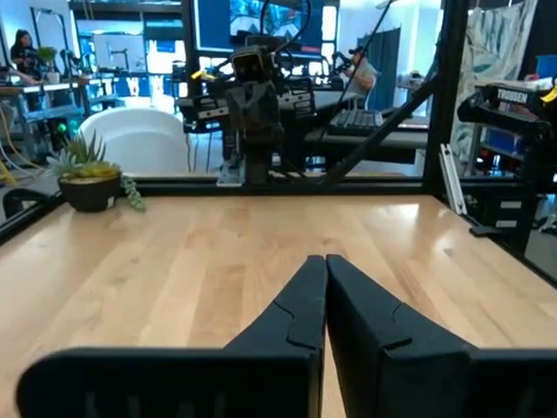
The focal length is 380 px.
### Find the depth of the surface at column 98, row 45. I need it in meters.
4.741 meters

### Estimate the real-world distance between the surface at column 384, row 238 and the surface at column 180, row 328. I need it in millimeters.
342 millimeters

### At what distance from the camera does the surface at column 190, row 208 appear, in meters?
0.716 meters

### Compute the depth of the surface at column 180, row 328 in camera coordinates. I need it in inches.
14.9 inches

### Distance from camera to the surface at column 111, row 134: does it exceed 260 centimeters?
no

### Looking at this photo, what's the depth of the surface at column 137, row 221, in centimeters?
65.6 centimeters

